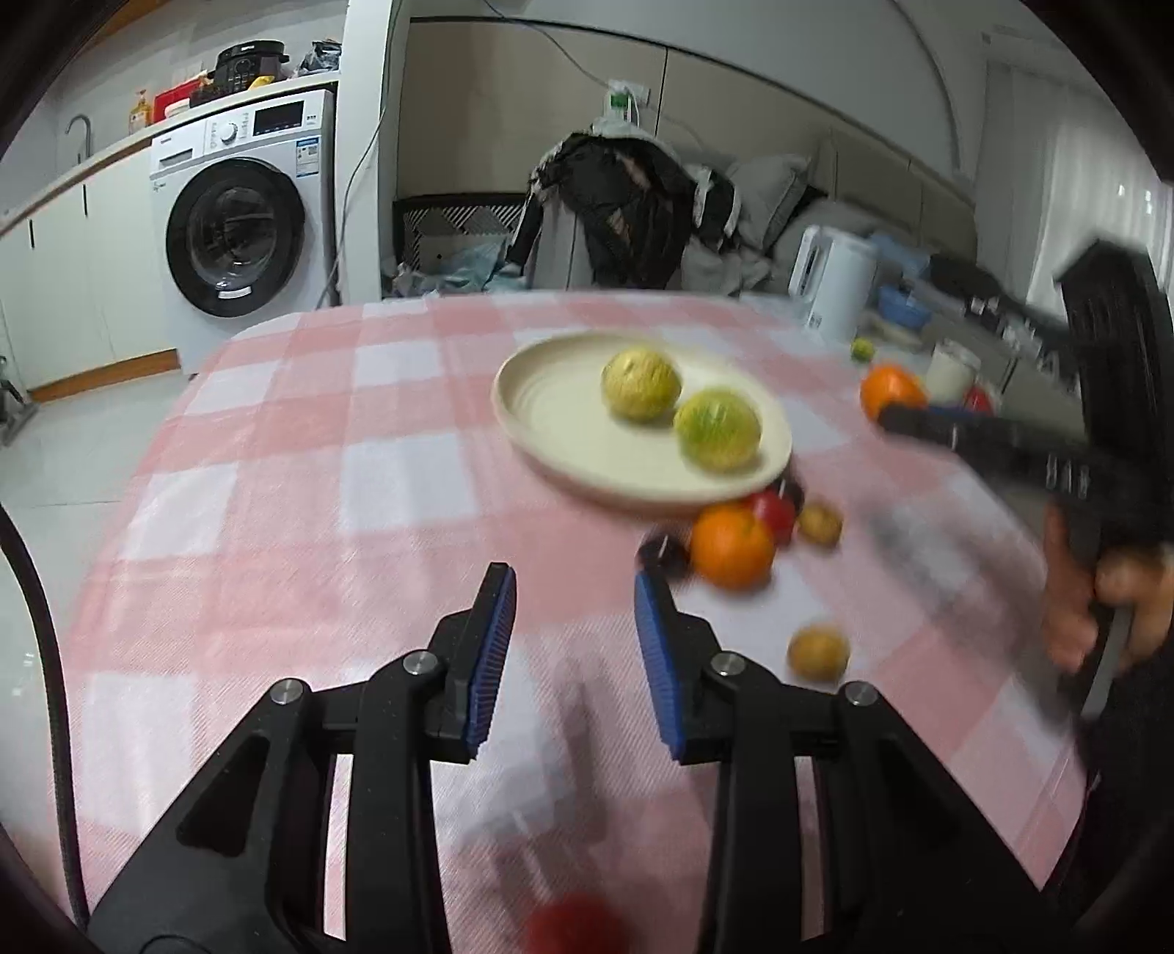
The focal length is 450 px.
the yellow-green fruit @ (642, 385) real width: 5.0 cm
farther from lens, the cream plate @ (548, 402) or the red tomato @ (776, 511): the cream plate
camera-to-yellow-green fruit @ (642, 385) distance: 28.0 cm
